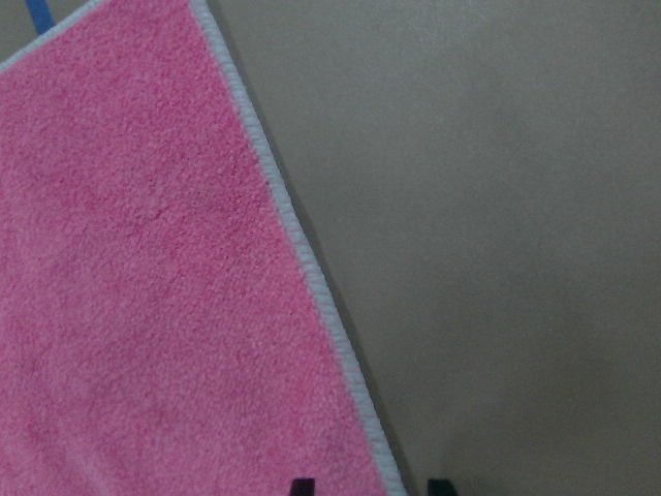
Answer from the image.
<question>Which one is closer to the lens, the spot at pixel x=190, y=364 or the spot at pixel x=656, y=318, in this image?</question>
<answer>In this photo, of the spot at pixel x=190, y=364 and the spot at pixel x=656, y=318, the one closer to the camera is the spot at pixel x=656, y=318.</answer>
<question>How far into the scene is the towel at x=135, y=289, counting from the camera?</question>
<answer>From the lens, the towel at x=135, y=289 is about 0.193 metres away.</answer>
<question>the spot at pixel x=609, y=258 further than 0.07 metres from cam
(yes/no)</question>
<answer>Yes</answer>
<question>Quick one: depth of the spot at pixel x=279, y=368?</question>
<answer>The camera is separated from the spot at pixel x=279, y=368 by 0.174 metres.</answer>
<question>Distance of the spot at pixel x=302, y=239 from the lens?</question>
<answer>The spot at pixel x=302, y=239 has a depth from the camera of 0.177 metres.</answer>
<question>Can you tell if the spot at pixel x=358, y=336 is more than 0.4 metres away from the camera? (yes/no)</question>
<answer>No</answer>
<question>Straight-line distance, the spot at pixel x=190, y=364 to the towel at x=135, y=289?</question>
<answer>distance from the spot at pixel x=190, y=364 to the towel at x=135, y=289 is roughly 0.039 metres</answer>
